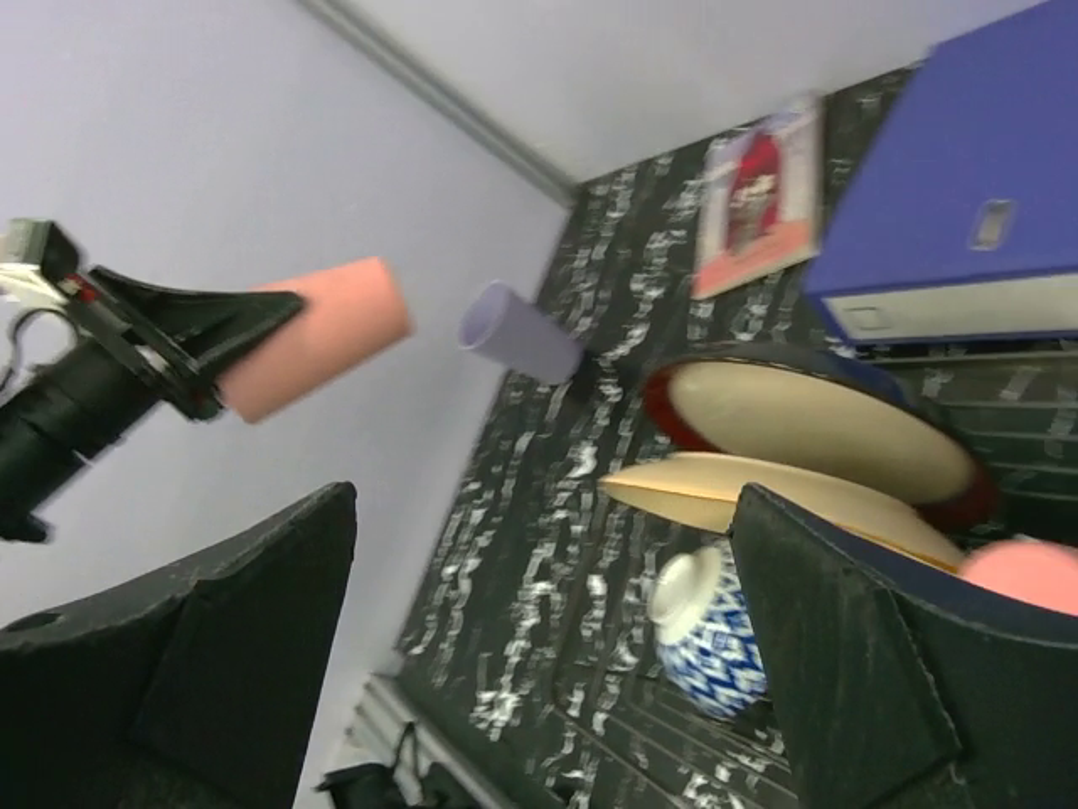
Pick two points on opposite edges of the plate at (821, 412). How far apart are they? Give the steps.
True size ~ 17.1 cm
Opposite edges: (658, 369), (986, 472)
Apparent size = sqrt((986 - 658)**2 + (472 - 369)**2) = 344 px
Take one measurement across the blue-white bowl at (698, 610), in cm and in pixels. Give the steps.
True size ~ 9.7 cm
Opposite edges: (682, 555), (724, 716)
Apparent size = sqrt((724 - 682)**2 + (716 - 555)**2) = 166 px
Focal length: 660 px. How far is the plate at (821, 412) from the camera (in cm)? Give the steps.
Distance from the camera = focal length * true size / apparent size = 660 * 17.1 / 344 = 32.8 cm
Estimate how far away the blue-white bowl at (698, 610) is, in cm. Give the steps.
Distance from the camera = focal length * true size / apparent size = 660 * 9.7 / 166 = 38.6 cm
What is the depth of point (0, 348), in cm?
59.8
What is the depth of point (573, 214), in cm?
94.8
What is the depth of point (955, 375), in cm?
43.9
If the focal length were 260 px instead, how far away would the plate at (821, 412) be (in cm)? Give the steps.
Distance from the camera = focal length * true size / apparent size = 260 * 17.1 / 344 = 12.9 cm
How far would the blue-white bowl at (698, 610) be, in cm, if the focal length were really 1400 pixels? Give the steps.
Distance from the camera = focal length * true size / apparent size = 1400 * 9.7 / 166 = 81.8 cm
